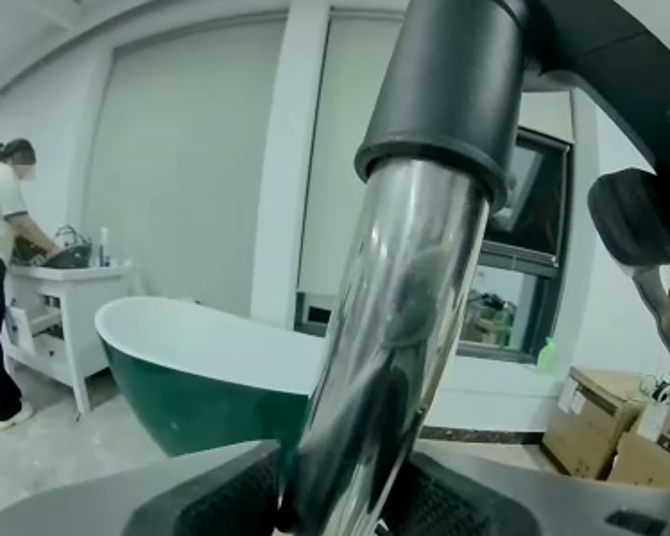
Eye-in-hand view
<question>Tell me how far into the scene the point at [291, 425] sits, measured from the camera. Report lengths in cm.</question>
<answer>The depth is 74 cm.</answer>
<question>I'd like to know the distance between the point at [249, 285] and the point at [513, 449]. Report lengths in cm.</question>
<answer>My estimate is 186 cm.</answer>
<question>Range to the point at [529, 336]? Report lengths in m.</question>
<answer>It's about 1.54 m away.</answer>
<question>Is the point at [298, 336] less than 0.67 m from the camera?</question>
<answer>No</answer>
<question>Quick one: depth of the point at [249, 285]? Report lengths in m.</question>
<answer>About 1.56 m from the camera.</answer>
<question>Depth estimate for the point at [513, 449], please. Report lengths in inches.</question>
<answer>Roughly 48 in.</answer>
